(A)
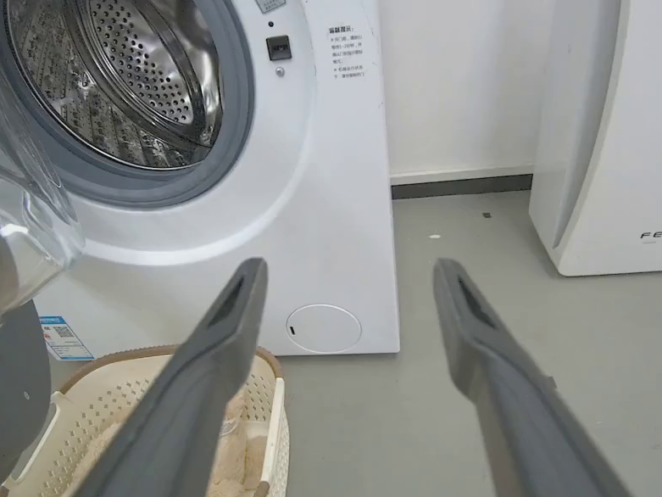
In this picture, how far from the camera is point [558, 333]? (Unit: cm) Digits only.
66.9
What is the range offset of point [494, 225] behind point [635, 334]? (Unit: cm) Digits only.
28.6
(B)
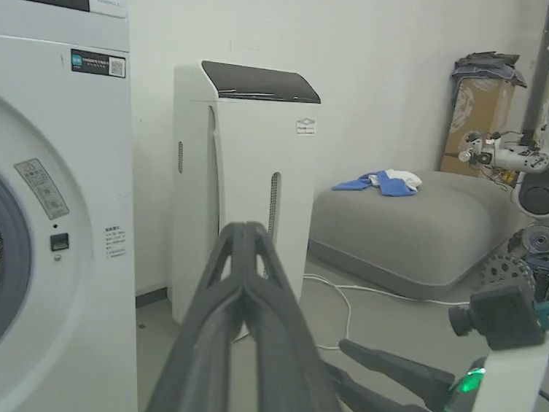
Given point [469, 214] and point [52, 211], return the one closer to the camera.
point [52, 211]
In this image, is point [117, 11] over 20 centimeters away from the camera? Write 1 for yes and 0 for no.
1
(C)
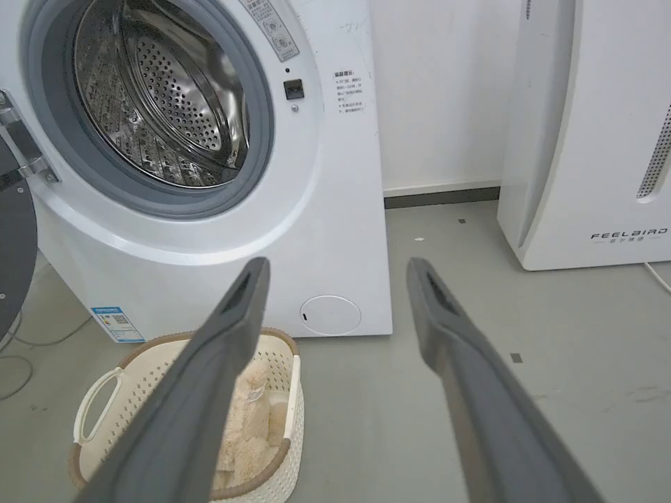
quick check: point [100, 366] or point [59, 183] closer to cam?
point [59, 183]
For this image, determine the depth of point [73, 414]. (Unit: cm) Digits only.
66.0
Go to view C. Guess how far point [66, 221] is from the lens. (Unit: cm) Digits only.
54.9
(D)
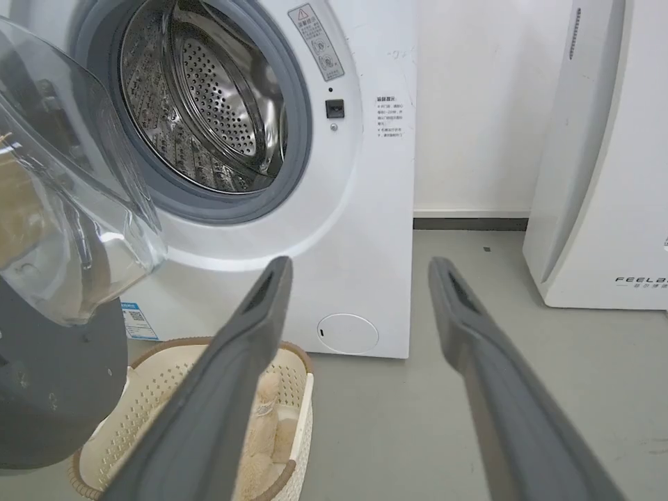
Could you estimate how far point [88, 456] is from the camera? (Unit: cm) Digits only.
44.6
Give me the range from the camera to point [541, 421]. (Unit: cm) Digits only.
6.1
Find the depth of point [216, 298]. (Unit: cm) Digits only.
63.8
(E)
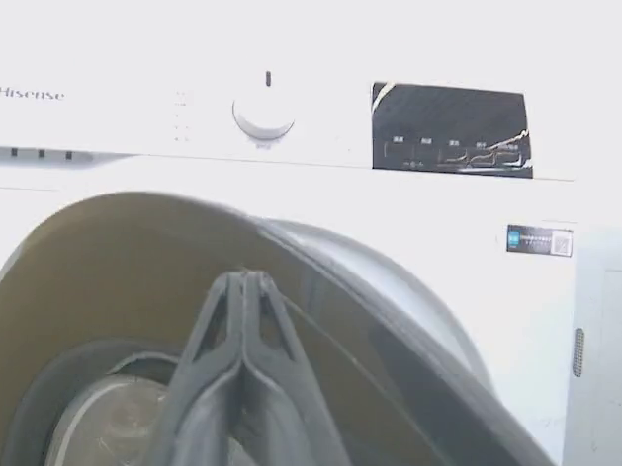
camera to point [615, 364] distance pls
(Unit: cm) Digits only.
76.5
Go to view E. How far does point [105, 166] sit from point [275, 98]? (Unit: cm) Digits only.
16.4
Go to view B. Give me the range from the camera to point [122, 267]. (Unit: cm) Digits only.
49.2
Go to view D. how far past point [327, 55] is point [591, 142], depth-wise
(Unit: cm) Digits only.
15.1
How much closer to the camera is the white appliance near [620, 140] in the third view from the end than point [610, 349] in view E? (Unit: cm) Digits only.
22.3
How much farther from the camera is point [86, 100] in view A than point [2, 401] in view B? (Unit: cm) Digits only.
31.9
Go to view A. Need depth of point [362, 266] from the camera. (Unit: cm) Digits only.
54.8
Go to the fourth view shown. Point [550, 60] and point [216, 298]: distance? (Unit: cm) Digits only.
88.4
